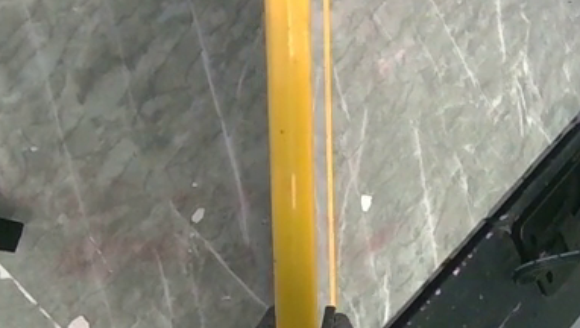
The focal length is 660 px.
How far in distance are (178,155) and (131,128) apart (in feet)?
0.09

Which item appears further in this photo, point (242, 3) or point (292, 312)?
point (242, 3)

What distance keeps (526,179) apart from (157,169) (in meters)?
0.28

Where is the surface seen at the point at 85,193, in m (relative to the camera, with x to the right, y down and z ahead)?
(-0.092, 0.014, 0.307)

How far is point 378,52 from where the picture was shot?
393 mm

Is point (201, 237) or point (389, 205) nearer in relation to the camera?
point (201, 237)

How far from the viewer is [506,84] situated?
0.45 meters

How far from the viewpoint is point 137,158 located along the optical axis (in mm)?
319

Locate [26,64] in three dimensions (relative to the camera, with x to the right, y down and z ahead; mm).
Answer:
(-111, -41, 294)

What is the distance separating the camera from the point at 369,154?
1.282 ft

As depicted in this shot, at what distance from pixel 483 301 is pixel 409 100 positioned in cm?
15.2

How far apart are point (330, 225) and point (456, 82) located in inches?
5.17

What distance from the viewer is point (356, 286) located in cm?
38.7

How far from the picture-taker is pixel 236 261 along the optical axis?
346 mm

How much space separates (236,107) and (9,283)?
13.6 centimetres

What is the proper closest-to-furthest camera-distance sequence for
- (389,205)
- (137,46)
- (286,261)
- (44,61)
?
(286,261) → (44,61) → (137,46) → (389,205)

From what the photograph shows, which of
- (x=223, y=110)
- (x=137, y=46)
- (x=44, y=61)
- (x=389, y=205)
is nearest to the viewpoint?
(x=44, y=61)

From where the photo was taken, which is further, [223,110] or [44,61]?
[223,110]

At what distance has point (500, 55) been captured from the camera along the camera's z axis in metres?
0.45

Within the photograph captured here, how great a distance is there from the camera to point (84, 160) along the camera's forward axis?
306 millimetres

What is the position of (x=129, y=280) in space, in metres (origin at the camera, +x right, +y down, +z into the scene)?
(-0.076, 0.056, 0.317)

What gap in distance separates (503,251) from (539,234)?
0.114ft

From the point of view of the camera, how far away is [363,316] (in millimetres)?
391
